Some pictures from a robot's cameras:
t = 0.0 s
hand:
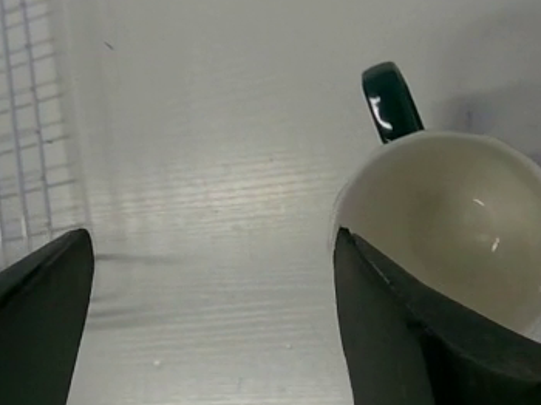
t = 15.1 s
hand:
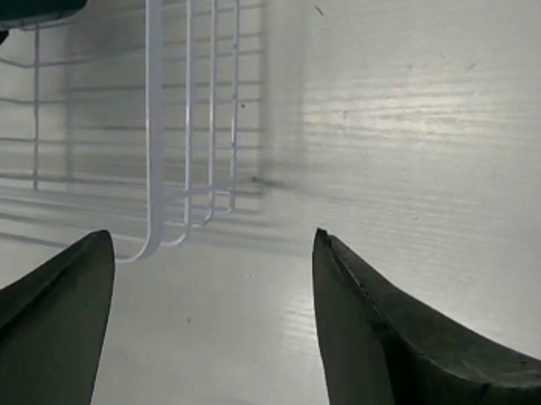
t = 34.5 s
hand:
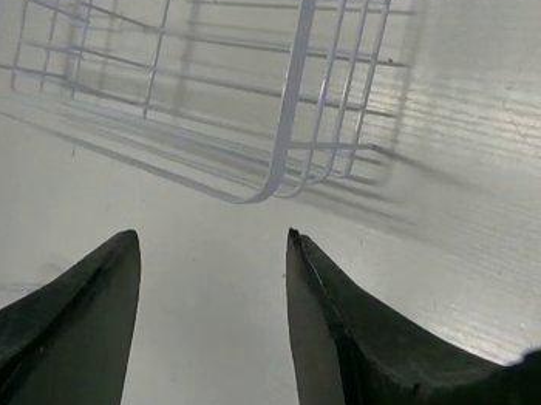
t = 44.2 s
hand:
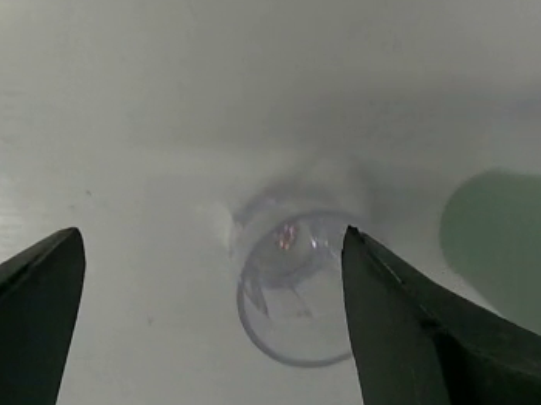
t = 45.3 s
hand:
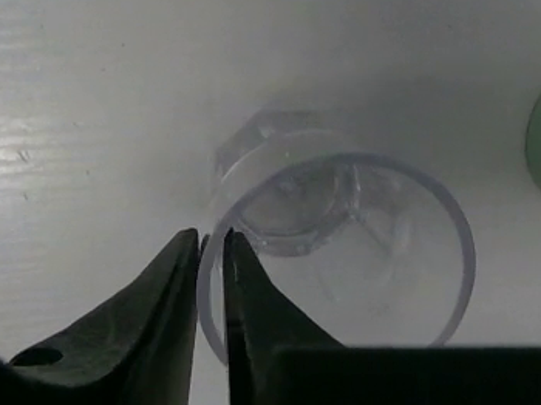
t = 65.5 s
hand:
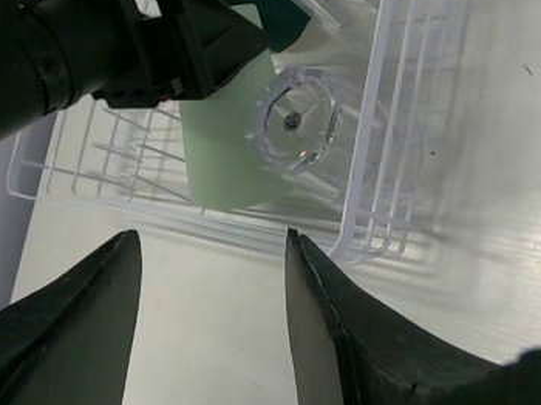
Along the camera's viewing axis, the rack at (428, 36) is 17.1 in out.
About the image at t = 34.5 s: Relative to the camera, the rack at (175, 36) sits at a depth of 19.3 in.
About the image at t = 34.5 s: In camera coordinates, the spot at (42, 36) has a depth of 24.7 in.
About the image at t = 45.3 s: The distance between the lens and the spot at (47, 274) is 7.9 in.
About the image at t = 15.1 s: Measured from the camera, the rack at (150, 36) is 11.3 in away.
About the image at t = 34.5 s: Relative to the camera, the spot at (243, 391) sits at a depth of 17.3 in.
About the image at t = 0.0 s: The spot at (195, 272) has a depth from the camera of 14.7 in.
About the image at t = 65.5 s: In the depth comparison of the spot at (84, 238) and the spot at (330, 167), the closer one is the spot at (330, 167).
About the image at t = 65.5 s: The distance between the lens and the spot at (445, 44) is 16.7 in.
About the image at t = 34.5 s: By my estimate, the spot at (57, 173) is 23.7 in from the camera.
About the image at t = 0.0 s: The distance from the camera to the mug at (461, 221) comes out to 12.7 in.
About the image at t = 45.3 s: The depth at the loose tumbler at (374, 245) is 8.5 in.
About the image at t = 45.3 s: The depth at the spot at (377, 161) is 8.0 in.
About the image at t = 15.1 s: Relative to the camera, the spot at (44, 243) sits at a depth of 20.1 in.
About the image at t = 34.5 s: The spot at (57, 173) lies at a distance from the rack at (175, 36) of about 8.1 in.
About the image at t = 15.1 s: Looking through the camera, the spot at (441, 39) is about 12.8 in away.
